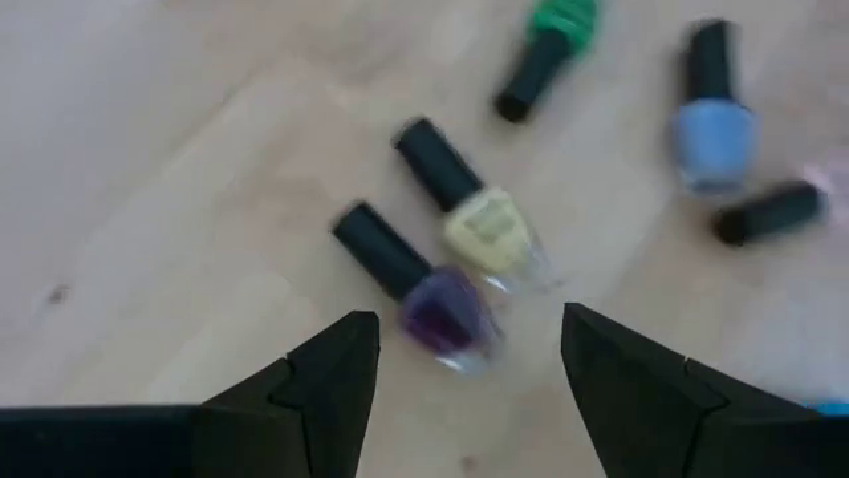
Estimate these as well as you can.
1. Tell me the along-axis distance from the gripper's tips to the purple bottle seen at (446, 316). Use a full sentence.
Ignoring sideways offset, the purple bottle seen at (446, 316) is ahead of the fingertips along the approach axis by 0.4 inches.
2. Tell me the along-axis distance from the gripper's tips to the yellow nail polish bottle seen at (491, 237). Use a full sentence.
Ignoring sideways offset, the yellow nail polish bottle seen at (491, 237) is ahead of the fingertips along the approach axis by 1.3 inches.
